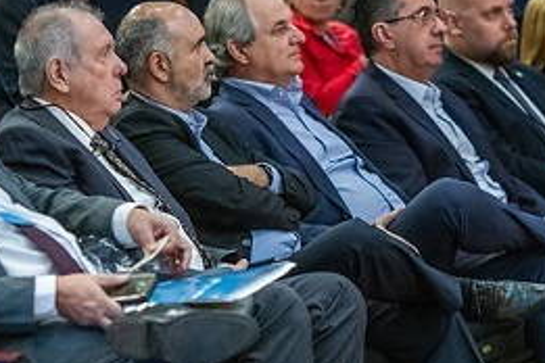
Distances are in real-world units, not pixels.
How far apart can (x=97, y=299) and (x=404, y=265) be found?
123 cm

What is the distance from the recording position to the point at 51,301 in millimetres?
5323

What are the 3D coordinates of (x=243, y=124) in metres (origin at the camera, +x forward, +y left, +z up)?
(7.29, 0.06, 0.11)

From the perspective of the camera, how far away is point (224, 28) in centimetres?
736

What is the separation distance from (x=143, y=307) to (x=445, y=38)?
3083 mm

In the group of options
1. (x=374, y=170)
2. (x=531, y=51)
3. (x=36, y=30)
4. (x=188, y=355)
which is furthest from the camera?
(x=531, y=51)

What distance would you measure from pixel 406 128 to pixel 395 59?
0.24 meters

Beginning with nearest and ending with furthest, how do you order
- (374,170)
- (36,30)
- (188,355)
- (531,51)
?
(188,355)
(36,30)
(374,170)
(531,51)

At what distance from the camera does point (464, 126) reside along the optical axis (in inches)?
316

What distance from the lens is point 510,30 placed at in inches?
328

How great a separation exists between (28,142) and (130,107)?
683 millimetres

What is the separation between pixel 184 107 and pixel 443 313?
68 centimetres

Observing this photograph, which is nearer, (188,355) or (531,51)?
(188,355)

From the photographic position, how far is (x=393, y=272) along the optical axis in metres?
6.46

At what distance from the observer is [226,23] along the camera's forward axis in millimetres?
7357

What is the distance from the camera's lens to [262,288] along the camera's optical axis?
5793mm

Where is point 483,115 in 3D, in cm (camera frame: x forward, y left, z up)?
(834, -47, 15)

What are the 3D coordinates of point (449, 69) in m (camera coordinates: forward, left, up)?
(8.37, -0.39, 0.25)

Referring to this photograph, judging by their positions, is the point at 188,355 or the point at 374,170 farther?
the point at 374,170

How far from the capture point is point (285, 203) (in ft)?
22.7

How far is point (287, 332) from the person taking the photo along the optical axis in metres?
5.77

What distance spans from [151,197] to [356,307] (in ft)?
1.45
